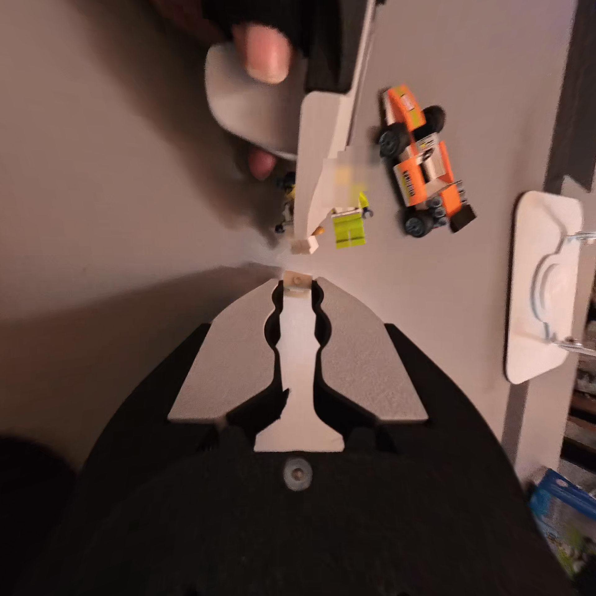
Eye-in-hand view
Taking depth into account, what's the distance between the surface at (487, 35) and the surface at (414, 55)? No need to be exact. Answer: Roughly 10 cm.
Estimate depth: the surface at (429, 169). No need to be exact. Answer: It's roughly 20 cm from the lens.
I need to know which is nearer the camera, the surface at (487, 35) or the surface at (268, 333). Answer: It's the surface at (268, 333).
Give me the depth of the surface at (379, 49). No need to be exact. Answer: 18 cm.
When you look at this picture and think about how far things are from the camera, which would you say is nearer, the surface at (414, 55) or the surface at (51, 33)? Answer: The surface at (51, 33) is closer.
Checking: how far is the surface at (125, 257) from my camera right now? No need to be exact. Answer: It's roughly 13 cm from the lens.
